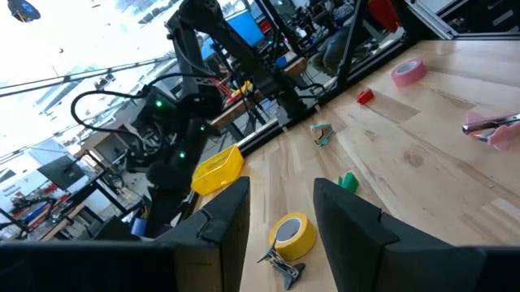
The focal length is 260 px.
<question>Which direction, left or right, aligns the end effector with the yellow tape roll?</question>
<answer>right</answer>
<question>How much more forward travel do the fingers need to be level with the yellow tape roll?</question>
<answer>0.195 meters</answer>
